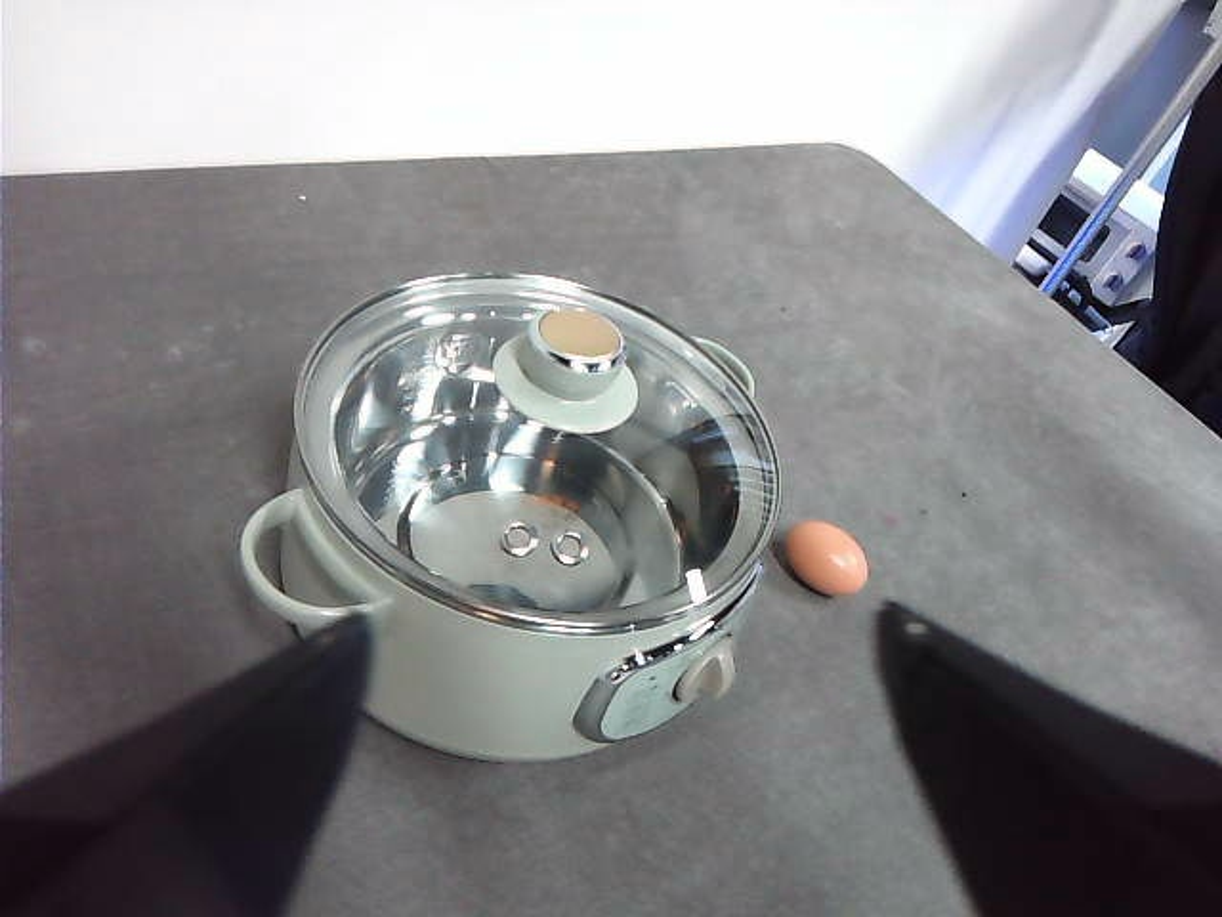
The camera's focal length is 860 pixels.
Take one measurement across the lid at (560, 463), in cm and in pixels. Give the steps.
Actual size: about 23.8 cm
Edge pixels: (304, 365), (766, 542)
Size in the image = sqrt((766 - 304)^2 + (542 - 365)^2) = 495 px
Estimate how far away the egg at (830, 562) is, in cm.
54.8
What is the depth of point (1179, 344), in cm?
152.8
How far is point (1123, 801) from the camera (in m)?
0.079
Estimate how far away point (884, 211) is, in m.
1.053
